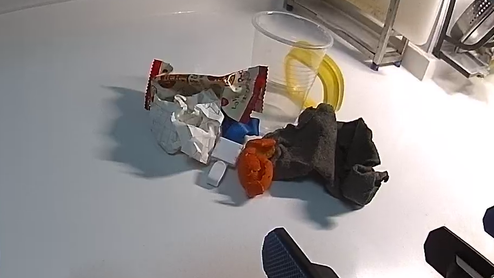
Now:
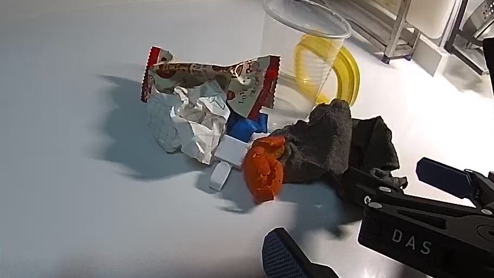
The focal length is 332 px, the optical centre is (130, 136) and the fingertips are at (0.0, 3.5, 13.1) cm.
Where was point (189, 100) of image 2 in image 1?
[188, 107]
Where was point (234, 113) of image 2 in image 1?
[227, 118]
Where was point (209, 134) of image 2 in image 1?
[206, 136]
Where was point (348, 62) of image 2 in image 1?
[332, 69]
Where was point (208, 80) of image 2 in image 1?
[204, 89]
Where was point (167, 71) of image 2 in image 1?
[168, 82]
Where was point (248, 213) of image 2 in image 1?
[241, 206]
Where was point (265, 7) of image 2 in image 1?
[254, 22]
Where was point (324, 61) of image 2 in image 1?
[310, 70]
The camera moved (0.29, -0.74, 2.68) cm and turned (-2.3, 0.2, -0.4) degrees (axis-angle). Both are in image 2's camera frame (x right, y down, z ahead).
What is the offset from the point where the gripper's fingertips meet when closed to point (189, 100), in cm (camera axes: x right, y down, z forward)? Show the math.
In image 1: (188, 107)
Lens distortion: small
Without the rotation = (188, 107) rotated by (2.3, -0.2, 0.4) degrees = (187, 94)
Disparity in y = 94 - 100 = -6 px, too small to triangulate
Estimated depth ≈ 21.2 cm
Right of the camera = (x - centre x) × depth / focal length = (189 - 130) × 21.2 / 332 = 3.8 cm
Down from the camera = (y - centre y) × depth / focal length = (100 - 136) × 21.2 / 332 = -2.3 cm
From the fingertips = (right, down, depth) - fingertips = (3.8, -2.3, 21.2) - (0.0, 3.5, 13.1) = (3.8, -5.8, 8.1) cm
If I closed now, would that point be between the fingertips? no
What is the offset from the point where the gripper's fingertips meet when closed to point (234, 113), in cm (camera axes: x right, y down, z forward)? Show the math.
In image 1: (227, 118)
Lens distortion: small
Without the rotation = (227, 118) rotated by (2.3, -0.2, 0.4) degrees = (226, 105)
Disparity in x = 226 - 234 = -8 px, too small to triangulate
Estimated depth ≈ 21.9 cm
Right of the camera ≈ 7.1 cm
Down from the camera ≈ -1.6 cm
From the fingertips = (right, down, depth) - fingertips = (7.1, -1.6, 21.9) - (0.0, 3.5, 13.1) = (7.1, -5.1, 8.8) cm
If I closed now, would that point be between the fingertips? no
